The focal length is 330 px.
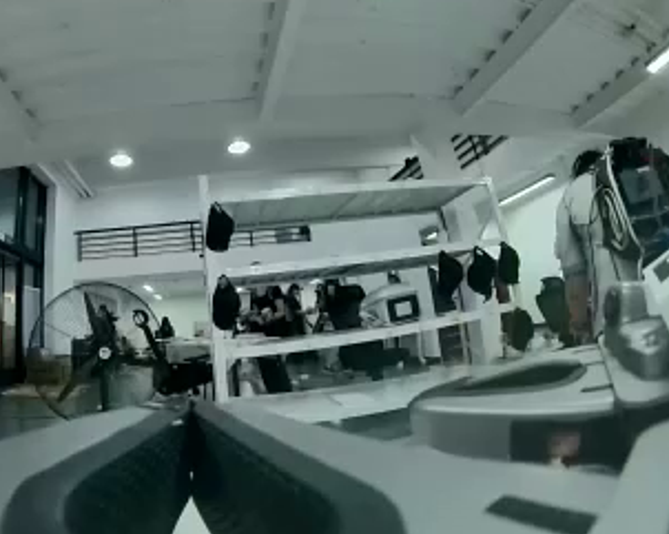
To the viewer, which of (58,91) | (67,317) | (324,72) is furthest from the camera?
(324,72)

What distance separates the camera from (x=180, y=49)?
173.2 centimetres

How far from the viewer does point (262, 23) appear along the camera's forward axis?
1.772 m

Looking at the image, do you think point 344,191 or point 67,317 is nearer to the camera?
point 67,317

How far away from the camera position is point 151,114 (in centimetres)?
216.5

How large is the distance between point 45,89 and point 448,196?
305.8cm

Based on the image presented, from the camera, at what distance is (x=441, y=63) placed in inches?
105.58

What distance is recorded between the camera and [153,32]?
4.958 feet

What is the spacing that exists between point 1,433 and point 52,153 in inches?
98.95

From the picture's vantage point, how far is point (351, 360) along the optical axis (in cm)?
329.7

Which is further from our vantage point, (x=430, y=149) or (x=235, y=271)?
(x=430, y=149)

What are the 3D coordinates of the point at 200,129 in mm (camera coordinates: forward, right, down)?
(2332, -975, -1085)

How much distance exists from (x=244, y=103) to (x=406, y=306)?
1.917 meters

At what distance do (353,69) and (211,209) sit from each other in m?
1.711

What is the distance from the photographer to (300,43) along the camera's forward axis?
2.058m

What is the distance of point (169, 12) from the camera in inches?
56.19

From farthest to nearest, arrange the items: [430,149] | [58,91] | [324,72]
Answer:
[430,149]
[324,72]
[58,91]

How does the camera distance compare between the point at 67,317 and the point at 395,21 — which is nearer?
the point at 67,317

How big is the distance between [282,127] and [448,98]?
1.728m

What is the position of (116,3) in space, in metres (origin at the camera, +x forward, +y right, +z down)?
(1.215, -1.021, -1.451)

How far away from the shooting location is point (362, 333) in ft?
6.315

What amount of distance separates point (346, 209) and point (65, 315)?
1940 millimetres

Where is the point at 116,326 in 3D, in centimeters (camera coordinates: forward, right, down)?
(152.3, -113.4, 35.3)
